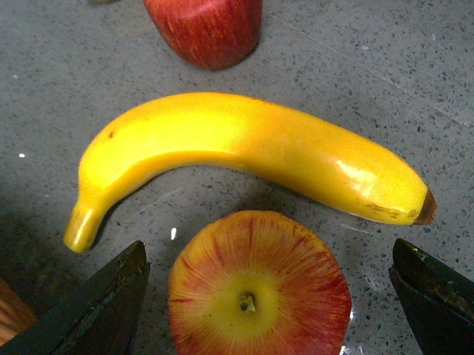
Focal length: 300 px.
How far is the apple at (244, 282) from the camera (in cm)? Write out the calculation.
Real size ≈ 6.0 cm
Endpoints: (169, 282), (346, 282)
Size in the image = 346 - 169 = 177 px
Distance from the camera = focal length · real size / size in the image = 300 · 6.0 / 177 = 10.2 cm
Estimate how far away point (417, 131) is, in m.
0.166
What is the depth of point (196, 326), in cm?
9.5
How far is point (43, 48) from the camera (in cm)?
23.9
